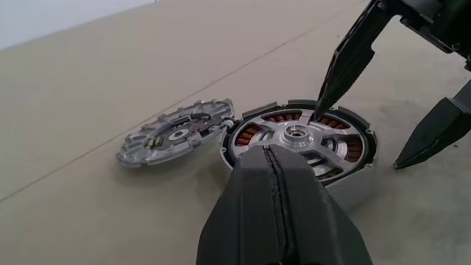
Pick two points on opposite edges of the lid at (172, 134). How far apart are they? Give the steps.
True size ~ 9.2 cm
Endpoints: (117, 159), (233, 108)
Size in the image = sqrt((233 - 117)**2 + (159 - 108)**2) = 127 px
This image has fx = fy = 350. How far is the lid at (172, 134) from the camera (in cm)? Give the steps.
Depth = focal length * true size / size in the image = 350 * 9.2 / 127 = 25.4 cm
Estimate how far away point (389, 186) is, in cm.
21.0
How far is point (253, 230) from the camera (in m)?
0.061
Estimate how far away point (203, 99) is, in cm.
33.3
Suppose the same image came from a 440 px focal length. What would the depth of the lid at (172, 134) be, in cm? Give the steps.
Depth = focal length * true size / size in the image = 440 * 9.2 / 127 = 31.9 cm
